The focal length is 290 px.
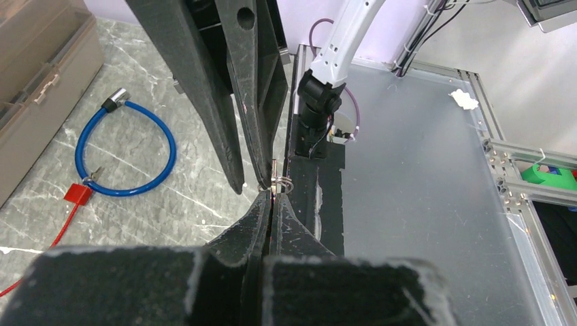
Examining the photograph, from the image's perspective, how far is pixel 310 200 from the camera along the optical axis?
586 millimetres

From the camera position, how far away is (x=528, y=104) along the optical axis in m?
1.114

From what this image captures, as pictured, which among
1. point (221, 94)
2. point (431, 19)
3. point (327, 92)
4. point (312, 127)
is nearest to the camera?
point (221, 94)

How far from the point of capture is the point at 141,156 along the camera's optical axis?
576 millimetres

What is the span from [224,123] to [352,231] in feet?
1.545

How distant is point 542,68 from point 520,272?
0.792 meters

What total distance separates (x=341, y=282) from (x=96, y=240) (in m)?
0.562

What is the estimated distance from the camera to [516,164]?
0.750 meters

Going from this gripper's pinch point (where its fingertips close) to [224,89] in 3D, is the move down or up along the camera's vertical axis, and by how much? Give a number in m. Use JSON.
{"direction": "up", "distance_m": 0.059}

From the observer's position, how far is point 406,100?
805 millimetres

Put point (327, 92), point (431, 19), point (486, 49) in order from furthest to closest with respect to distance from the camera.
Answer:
point (486, 49) → point (431, 19) → point (327, 92)

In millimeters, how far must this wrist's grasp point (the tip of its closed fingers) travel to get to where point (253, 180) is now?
446

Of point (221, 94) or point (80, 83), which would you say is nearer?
point (221, 94)

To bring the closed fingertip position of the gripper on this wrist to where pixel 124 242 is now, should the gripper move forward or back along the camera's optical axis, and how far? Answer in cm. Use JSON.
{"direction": "forward", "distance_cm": 33.7}

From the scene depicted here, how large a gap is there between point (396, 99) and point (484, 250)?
1.384ft

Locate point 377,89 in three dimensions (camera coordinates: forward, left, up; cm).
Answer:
(80.6, -24.8, 20.8)

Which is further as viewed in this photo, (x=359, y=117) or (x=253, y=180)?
(x=359, y=117)

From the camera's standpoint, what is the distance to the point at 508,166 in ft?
2.417

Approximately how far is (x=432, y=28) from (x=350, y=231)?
574 millimetres

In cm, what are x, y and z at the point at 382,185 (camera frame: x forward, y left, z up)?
(63.5, -20.4, -4.5)

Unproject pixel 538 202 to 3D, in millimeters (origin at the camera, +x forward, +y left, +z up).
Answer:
(700, -604, -91)

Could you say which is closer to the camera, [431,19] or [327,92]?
[327,92]

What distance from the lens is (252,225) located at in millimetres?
98

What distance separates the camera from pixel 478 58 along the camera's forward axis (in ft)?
3.199

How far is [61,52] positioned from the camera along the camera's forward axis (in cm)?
53.4

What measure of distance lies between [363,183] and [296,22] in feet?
1.574

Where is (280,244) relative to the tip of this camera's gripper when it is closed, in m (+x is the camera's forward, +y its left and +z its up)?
(-0.067, -0.004, -0.005)
